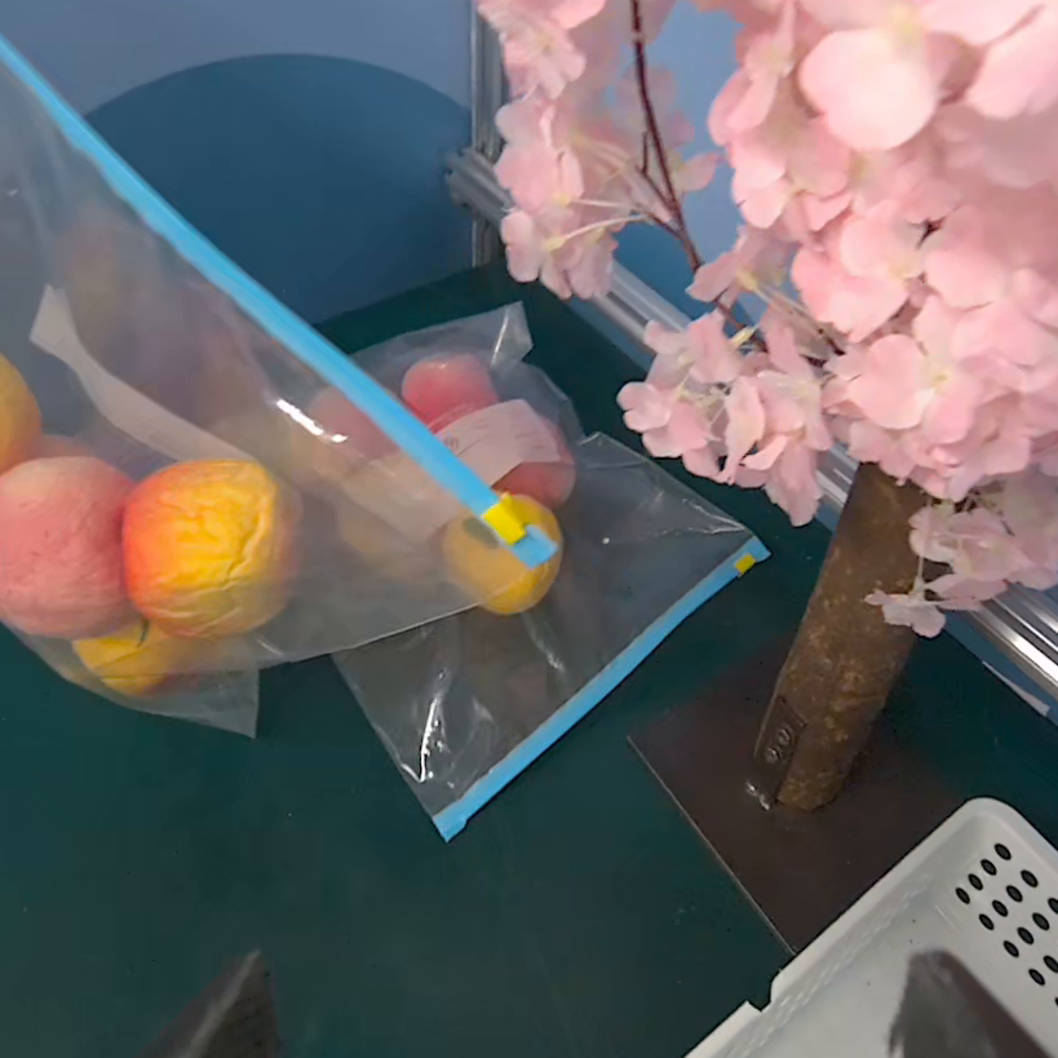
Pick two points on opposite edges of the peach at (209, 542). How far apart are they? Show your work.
Physical size ~ 7.9 cm
Edges: (209, 460), (209, 637)
Size in pixels = 637 - 460 = 177 px
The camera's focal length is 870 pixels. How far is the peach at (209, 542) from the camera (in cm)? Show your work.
Depth = focal length * physical size / size in pixels = 870 * 7.9 / 177 = 38.8 cm
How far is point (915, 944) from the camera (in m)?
0.46
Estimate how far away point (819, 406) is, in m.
0.31
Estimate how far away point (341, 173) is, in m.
0.76
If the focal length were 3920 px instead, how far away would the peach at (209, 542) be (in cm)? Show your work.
Depth = focal length * physical size / size in pixels = 3920 * 7.9 / 177 = 175.0 cm
